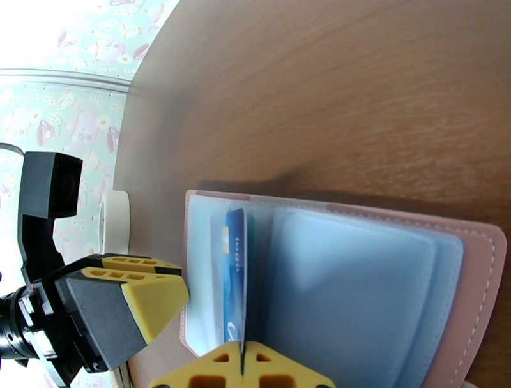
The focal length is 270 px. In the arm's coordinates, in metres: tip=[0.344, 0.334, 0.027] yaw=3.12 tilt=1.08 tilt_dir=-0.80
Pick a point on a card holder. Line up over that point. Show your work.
Card holder: pixel (293, 265)
Spot straight below the gripper: (281, 340)
Offset right in the picture ≈ 0.009 m
Offset up in the picture ≈ 0.030 m
Picture right, in the arm's axes = (cos(yaw), sin(yaw)) = (cos(3.12), sin(3.12)) = (-1.000, 0.022)
Picture up, in the arm's axes = (-sin(yaw), cos(yaw)) = (-0.022, -1.000)
Move = offset right × picture right + offset up × picture up = 0.009 × (-1.000, 0.022) + 0.030 × (-0.022, -1.000) = (-0.010, -0.030) m
Target = tip + move = (0.344, 0.334) + (-0.010, -0.030) = (0.334, 0.304) m
Distance to move = √((-0.010)² + (-0.030)²) = 0.032 m
Lined up before the move (within 0.02 m)? 0.032 ≥ 0.02, so no
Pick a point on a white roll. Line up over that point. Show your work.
White roll: pixel (114, 209)
Spot straight below the gripper: (281, 340)
Offset right in the picture ≈ -0.293 m
Offset up in the picture ≈ 0.100 m
Picture right, in the arm's axes = (cos(yaw), sin(yaw)) = (cos(3.12), sin(3.12)) = (-1.000, 0.022)
Picture up, in the arm's axes = (-sin(yaw), cos(yaw)) = (-0.022, -1.000)
Move = offset right × picture right + offset up × picture up = -0.293 × (-1.000, 0.022) + 0.100 × (-0.022, -1.000) = (0.291, -0.106) m
Target = tip + move = (0.344, 0.334) + (0.291, -0.106) = (0.635, 0.228) m
Distance to move = √(0.291² + (-0.106)²) = 0.310 m
Lined up before the move (within 0.02 m)? 0.310 ≥ 0.02, so no
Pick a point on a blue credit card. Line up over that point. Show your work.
Blue credit card: pixel (235, 229)
Spot straight below the gripper: (281, 340)
Offset right in the picture ≈ -0.004 m
Offset up in the picture ≈ 0.044 m
Picture right, in the arm's axes = (cos(yaw), sin(yaw)) = (cos(3.12), sin(3.12)) = (-1.000, 0.022)
Picture up, in the arm's axes = (-sin(yaw), cos(yaw)) = (-0.022, -1.000)
Move = offset right × picture right + offset up × picture up = -0.004 × (-1.000, 0.022) + 0.044 × (-0.022, -1.000) = (0.003, -0.044) m
Target = tip + move = (0.344, 0.334) + (0.003, -0.044) = (0.347, 0.290) m
Distance to move = √(0.003² + (-0.044)²) = 0.044 m
Lined up before the move (within 0.02 m)? 0.044 ≥ 0.02, so no
